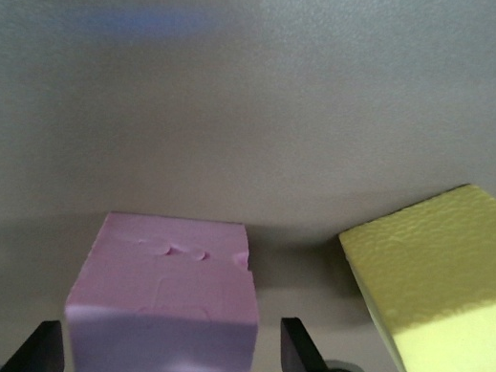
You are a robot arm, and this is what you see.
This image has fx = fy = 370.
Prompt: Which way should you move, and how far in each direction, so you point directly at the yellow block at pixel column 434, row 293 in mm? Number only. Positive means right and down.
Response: (92, -28)

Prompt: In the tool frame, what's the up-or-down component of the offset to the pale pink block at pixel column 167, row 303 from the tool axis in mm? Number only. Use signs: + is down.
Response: -26

